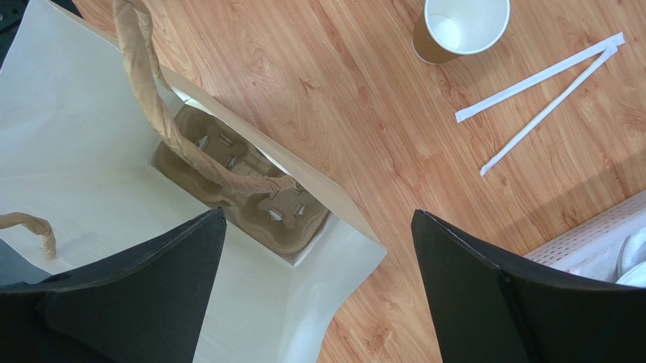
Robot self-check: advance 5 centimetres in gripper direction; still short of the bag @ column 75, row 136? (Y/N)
Y.
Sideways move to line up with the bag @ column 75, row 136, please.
Left: 172 millimetres.
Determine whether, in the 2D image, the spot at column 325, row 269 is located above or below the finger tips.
Below.
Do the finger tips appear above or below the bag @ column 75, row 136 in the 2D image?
Below.
